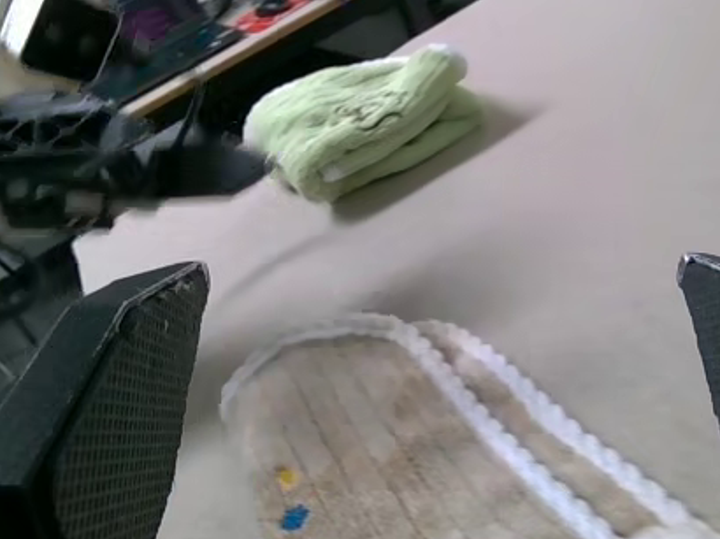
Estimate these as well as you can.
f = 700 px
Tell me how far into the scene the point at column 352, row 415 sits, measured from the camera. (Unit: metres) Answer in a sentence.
From the viewpoint of this photo, the point at column 352, row 415 is 0.300 m away.

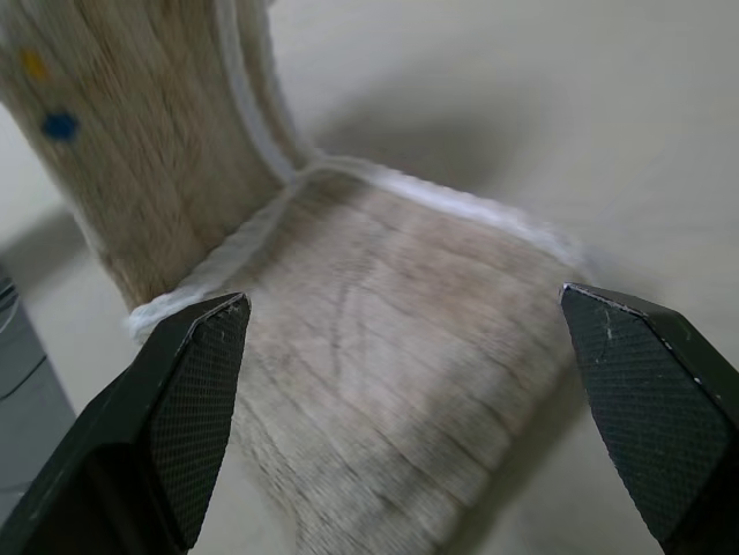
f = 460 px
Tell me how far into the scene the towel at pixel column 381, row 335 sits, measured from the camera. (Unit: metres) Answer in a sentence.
From the viewpoint of this photo, the towel at pixel column 381, row 335 is 0.161 m away.

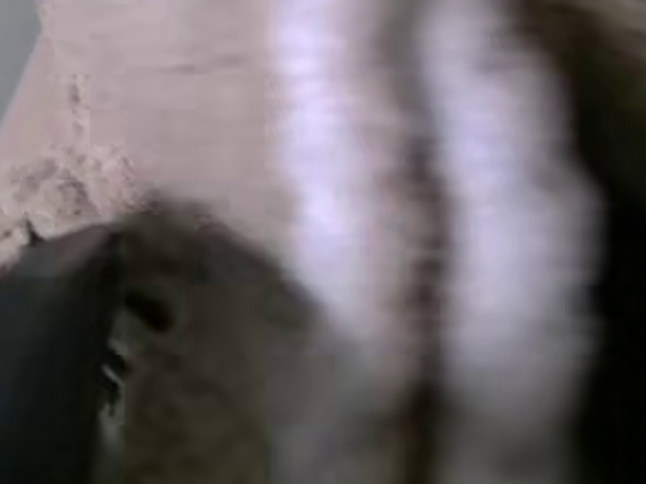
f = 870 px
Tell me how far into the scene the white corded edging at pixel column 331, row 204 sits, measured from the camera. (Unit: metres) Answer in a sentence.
From the viewpoint of this photo, the white corded edging at pixel column 331, row 204 is 0.067 m away.

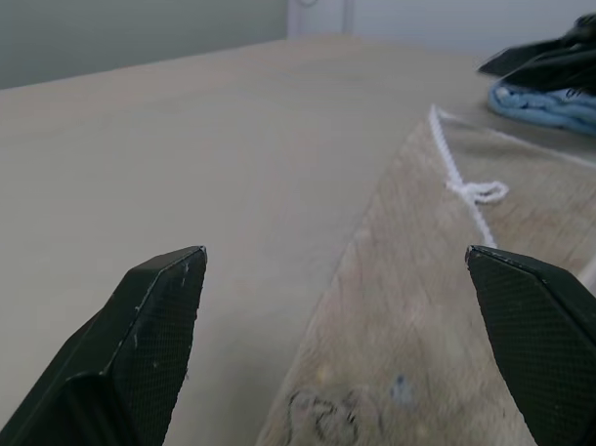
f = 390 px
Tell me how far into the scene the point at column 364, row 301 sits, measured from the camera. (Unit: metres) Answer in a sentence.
From the viewpoint of this photo, the point at column 364, row 301 is 0.211 m away.

